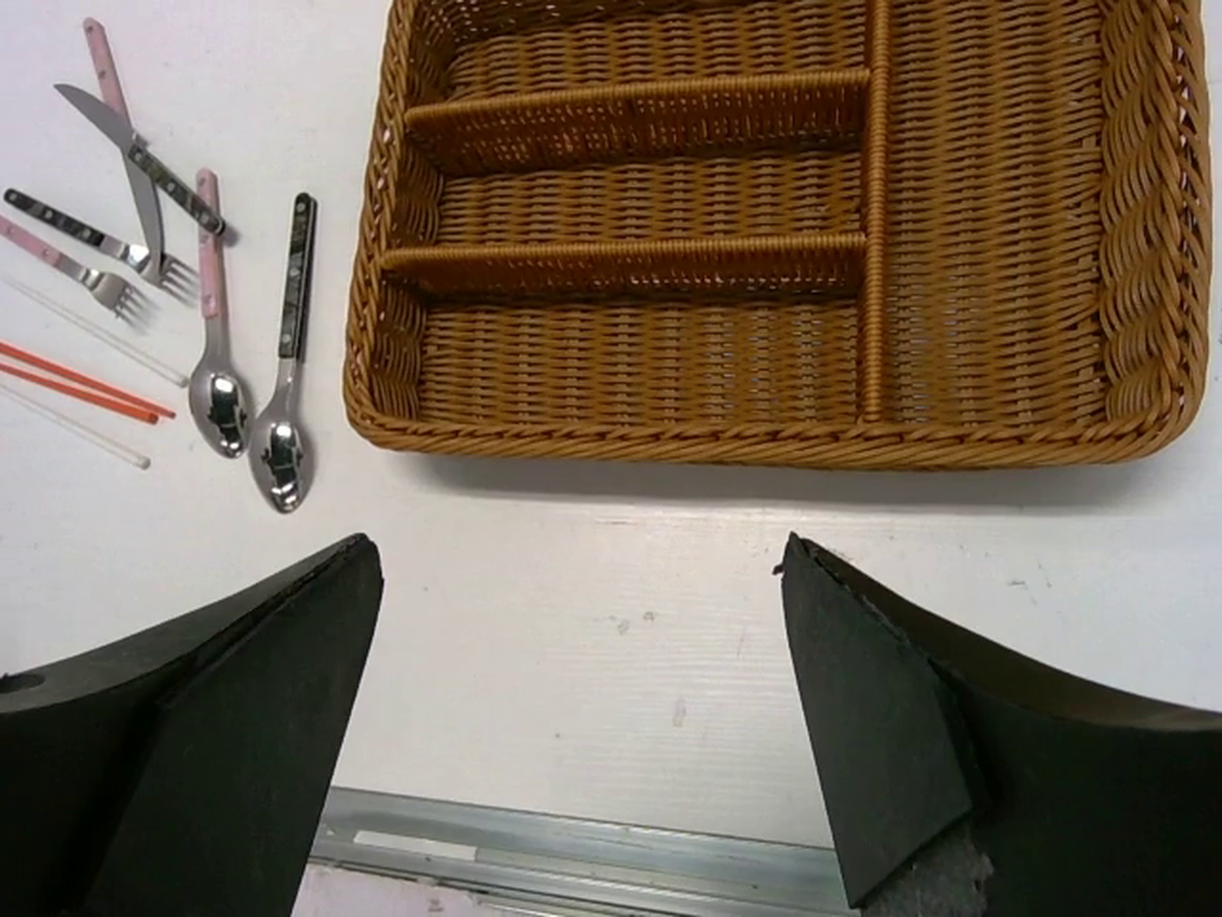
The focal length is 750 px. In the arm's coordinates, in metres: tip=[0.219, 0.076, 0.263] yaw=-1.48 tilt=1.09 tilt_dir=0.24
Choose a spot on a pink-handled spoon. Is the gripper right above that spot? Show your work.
Pink-handled spoon: at (214, 344)
Where the gripper would land: (732, 589)
Gap right in the picture ≈ -0.342 m
Gap up in the picture ≈ 0.161 m
Picture right, in the arm's axes = (cos(yaw), sin(yaw)) = (cos(-1.48), sin(-1.48)) = (0.091, -0.996)
Picture up, in the arm's axes = (-sin(yaw), cos(yaw)) = (0.996, 0.091)
Move = gap right × picture right + gap up × picture up = -0.342 × (0.091, -0.996) + 0.161 × (0.996, 0.091) = (0.129, 0.355) m
Target = tip + move = (0.219, 0.076) + (0.129, 0.355) = (0.348, 0.431) m
Distance to move = √(0.129² + 0.355²) = 0.378 m
Lined up (within 0.02 m)? 0.378 ≥ 0.02, so no
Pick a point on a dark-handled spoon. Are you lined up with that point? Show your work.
Dark-handled spoon: at (289, 362)
Where the gripper would land: (732, 589)
Gap right in the picture ≈ -0.281 m
Gap up in the picture ≈ 0.144 m
Picture right, in the arm's axes = (cos(yaw), sin(yaw)) = (cos(-1.48), sin(-1.48)) = (0.091, -0.996)
Picture up, in the arm's axes = (-sin(yaw), cos(yaw)) = (0.996, 0.091)
Move = gap right × picture right + gap up × picture up = -0.281 × (0.091, -0.996) + 0.144 × (0.996, 0.091) = (0.118, 0.293) m
Target = tip + move = (0.219, 0.076) + (0.118, 0.293) = (0.337, 0.369) m
Distance to move = √(0.118² + 0.293²) = 0.316 m
Lined up (within 0.02 m)? 0.316 ≥ 0.02, so no
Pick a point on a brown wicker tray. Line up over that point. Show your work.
Brown wicker tray: at (766, 446)
Where the gripper would land: (732, 589)
Gap right in the picture ≈ 0.024 m
Gap up in the picture ≈ 0.060 m
Picture right, in the arm's axes = (cos(yaw), sin(yaw)) = (cos(-1.48), sin(-1.48)) = (0.091, -0.996)
Picture up, in the arm's axes = (-sin(yaw), cos(yaw)) = (0.996, 0.091)
Move = gap right × picture right + gap up × picture up = 0.024 × (0.091, -0.996) + 0.060 × (0.996, 0.091) = (0.062, -0.018) m
Target = tip + move = (0.219, 0.076) + (0.062, -0.018) = (0.281, 0.058) m
Distance to move = √(0.062² + (-0.018)²) = 0.065 m
Lined up to begin with (within 0.02 m)? 0.065 ≥ 0.02, so no
